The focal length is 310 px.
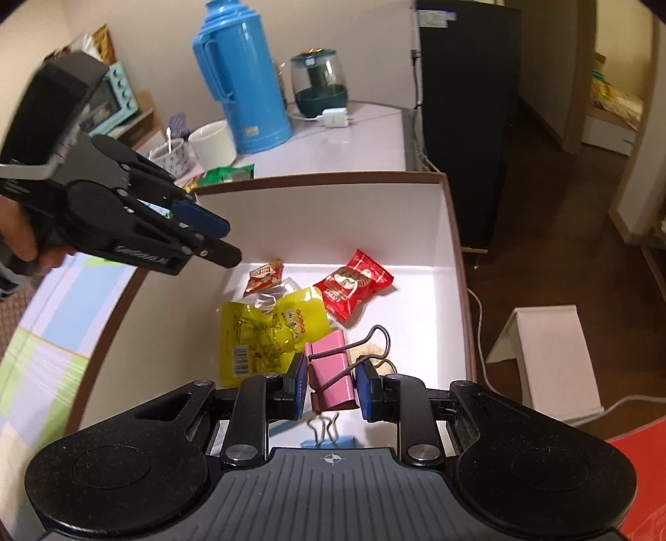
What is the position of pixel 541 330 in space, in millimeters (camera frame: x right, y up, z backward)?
(544, -111, -676)

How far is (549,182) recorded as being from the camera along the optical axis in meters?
1.563

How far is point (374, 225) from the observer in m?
0.292

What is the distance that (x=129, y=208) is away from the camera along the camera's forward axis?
153 millimetres

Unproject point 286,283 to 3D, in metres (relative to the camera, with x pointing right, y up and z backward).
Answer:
(-0.045, 0.004, -0.299)

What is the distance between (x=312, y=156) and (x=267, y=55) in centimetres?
23.4

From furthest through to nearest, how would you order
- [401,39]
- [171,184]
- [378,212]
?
[401,39], [378,212], [171,184]

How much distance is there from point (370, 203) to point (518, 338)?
2.132ft

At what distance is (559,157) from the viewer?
5.711 feet

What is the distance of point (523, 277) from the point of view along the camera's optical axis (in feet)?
3.841

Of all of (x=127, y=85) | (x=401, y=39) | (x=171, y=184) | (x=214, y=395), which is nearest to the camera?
(x=214, y=395)

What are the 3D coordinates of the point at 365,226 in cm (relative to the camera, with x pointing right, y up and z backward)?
(3.1, 5.9, -29.4)

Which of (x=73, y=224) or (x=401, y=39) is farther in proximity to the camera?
(x=401, y=39)

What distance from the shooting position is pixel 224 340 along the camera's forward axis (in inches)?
10.71

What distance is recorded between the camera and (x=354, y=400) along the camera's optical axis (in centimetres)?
12.4

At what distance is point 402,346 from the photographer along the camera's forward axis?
27.3 centimetres

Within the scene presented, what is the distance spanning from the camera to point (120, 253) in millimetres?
136

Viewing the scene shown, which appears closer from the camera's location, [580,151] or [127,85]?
[127,85]

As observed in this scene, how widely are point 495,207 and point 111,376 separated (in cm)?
112.8

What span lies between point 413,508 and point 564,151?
2789 mm

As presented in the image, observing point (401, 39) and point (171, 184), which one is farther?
point (401, 39)

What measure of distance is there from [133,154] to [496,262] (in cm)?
136.9

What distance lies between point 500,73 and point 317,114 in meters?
0.523
